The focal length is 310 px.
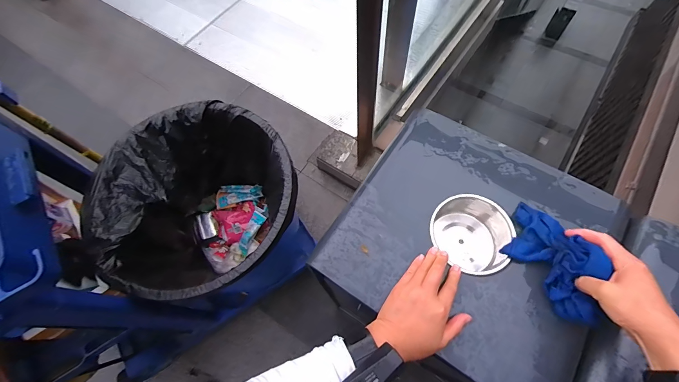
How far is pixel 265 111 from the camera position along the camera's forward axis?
1.627m

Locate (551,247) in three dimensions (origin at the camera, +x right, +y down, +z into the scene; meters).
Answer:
(0.304, 0.082, 0.446)

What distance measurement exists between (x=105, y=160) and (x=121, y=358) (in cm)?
66.5

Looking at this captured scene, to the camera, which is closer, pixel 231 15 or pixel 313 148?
pixel 313 148

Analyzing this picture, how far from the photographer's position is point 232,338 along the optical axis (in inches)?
50.65

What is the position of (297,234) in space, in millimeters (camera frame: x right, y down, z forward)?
(-165, 168, 1203)

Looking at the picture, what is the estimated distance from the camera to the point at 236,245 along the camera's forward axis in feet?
3.671

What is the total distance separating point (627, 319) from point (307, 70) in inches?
79.52

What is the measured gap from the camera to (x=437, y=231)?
0.541 metres

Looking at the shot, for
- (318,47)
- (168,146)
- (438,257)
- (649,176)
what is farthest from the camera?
(318,47)

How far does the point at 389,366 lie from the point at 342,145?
3.918ft

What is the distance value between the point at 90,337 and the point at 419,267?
84.2cm

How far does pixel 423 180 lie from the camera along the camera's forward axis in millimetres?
521

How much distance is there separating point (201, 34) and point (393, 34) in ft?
4.166

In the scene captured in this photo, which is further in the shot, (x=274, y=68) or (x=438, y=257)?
(x=274, y=68)

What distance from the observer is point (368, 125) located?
1193mm

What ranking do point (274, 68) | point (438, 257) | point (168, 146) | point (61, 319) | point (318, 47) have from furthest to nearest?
point (318, 47)
point (274, 68)
point (168, 146)
point (61, 319)
point (438, 257)

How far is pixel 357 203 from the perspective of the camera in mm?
517

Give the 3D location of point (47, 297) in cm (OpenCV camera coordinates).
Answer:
(-45.6, 16.6, 48.6)

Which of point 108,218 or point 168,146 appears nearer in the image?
point 108,218

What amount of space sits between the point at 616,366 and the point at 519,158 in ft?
1.024

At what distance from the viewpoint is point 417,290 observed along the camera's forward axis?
41.3 centimetres

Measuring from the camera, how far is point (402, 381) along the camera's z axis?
3.739 feet
